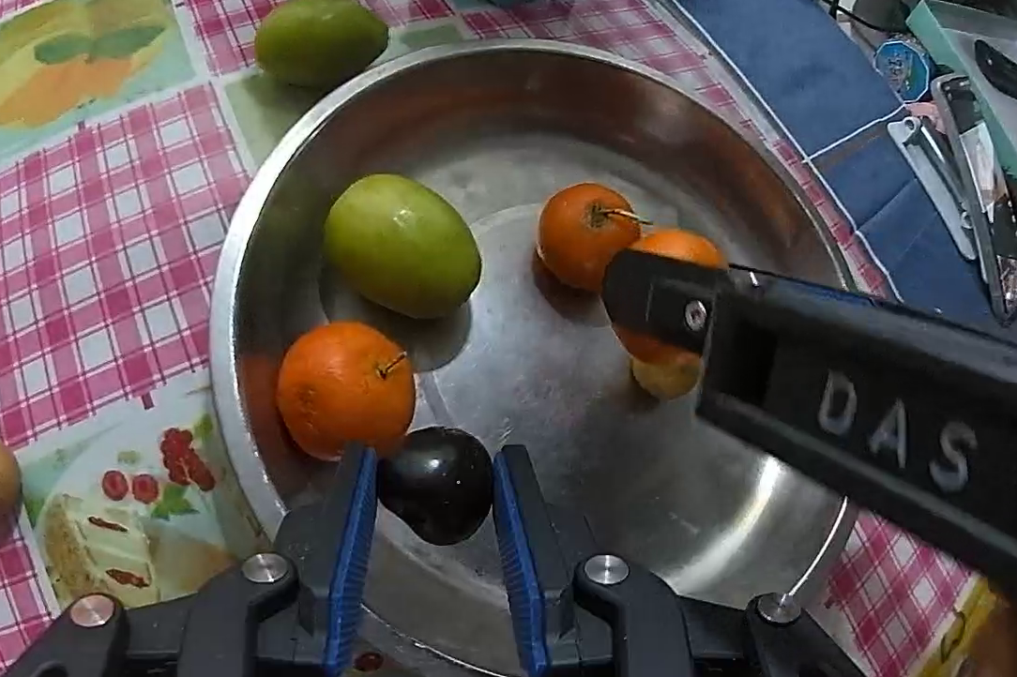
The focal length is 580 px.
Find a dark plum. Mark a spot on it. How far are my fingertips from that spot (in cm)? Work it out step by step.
Where the fingertips would meet: at (426, 458), depth ~ 13.1 cm
Dark plum: at (437, 486), depth ~ 11.1 cm
Forward = object depth - fingertip depth = 11.1 - 13.1 = -2.0 cm
Right of the fingertips ~ 0.2 cm
Down from the fingertips ~ 0.1 cm
Distance = sqrt(forward**2 + right**2 + down**2) = sqrt((-2.0)**2 + 0.2**2 + 0.1**2) = 2.0 cm
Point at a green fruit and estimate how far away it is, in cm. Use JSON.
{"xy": [400, 246], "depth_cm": 16.8}
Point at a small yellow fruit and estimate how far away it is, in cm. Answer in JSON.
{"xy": [666, 378], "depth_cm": 17.9}
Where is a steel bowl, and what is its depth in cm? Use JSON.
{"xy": [773, 172], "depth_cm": 20.8}
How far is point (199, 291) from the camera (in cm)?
19.0
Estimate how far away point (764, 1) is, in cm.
32.9
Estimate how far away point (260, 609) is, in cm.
7.0
